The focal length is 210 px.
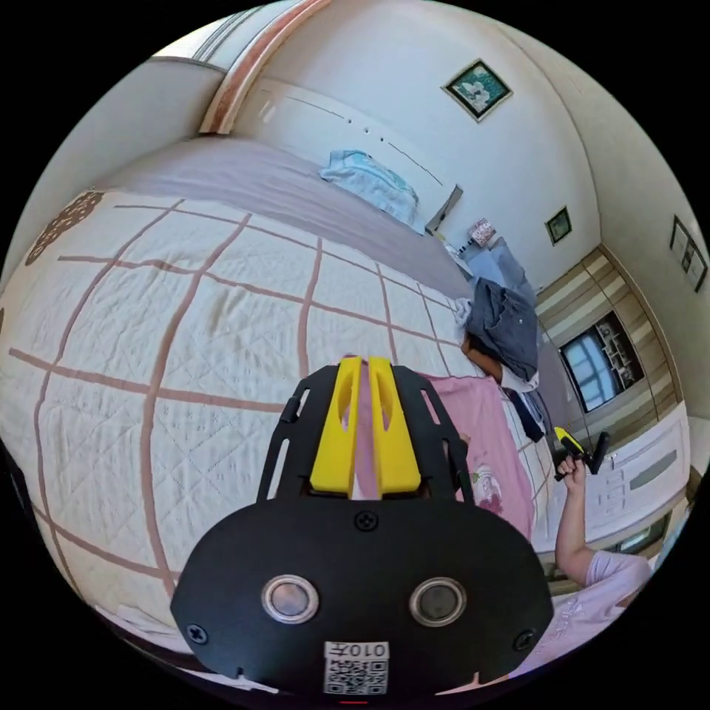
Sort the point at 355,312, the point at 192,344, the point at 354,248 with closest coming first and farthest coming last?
the point at 192,344, the point at 355,312, the point at 354,248

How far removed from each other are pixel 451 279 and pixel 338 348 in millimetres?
1026

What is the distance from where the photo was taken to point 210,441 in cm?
18.5

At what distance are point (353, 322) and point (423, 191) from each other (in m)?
1.91

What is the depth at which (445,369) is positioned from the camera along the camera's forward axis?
0.53 meters

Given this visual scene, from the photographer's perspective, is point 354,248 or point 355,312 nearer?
point 355,312

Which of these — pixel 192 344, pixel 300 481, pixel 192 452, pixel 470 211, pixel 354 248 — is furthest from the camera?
pixel 470 211

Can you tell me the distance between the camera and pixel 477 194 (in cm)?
150.7

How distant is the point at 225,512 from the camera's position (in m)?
0.15

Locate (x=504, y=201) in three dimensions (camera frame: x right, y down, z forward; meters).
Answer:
(1.610, -1.762, 1.505)

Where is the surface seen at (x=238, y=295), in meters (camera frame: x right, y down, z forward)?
(-0.194, -0.108, 0.294)

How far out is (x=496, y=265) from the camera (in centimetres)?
185.1

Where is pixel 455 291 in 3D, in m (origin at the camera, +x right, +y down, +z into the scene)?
(0.519, -0.374, 0.987)

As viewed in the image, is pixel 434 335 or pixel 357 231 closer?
pixel 434 335

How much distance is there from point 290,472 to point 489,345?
2.374 ft

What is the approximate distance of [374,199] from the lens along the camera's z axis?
113.4cm

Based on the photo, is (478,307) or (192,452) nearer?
(192,452)

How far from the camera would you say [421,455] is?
68 millimetres

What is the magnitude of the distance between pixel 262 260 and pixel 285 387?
0.27 meters

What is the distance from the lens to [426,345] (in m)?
0.54

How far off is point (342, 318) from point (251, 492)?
32.6 centimetres

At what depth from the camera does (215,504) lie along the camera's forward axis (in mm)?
156

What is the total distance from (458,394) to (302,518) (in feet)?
1.74
